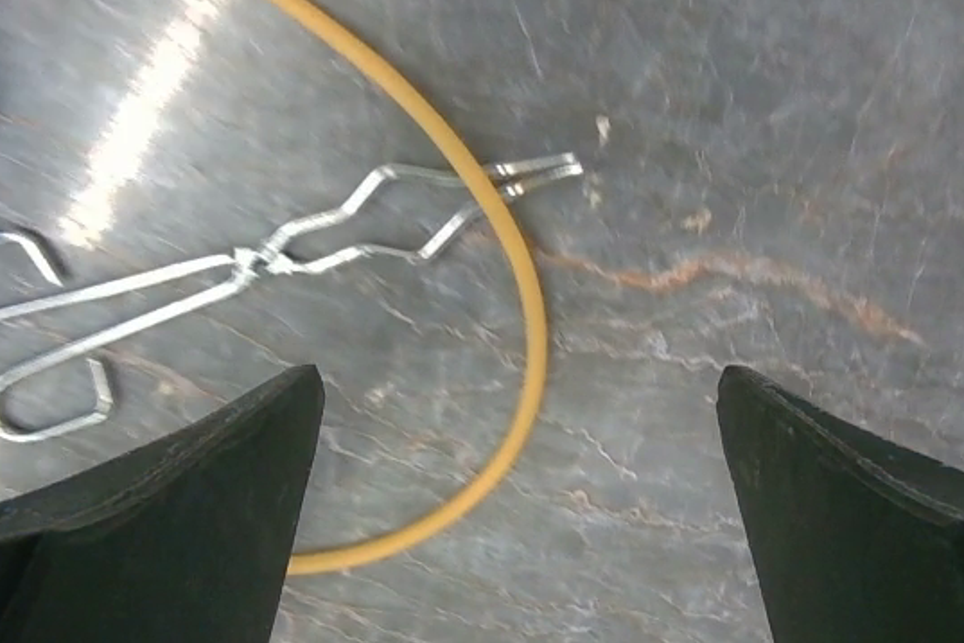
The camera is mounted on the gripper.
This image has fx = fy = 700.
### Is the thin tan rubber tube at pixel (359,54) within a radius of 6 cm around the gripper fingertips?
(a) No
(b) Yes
a

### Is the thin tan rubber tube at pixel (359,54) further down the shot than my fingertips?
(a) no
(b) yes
a

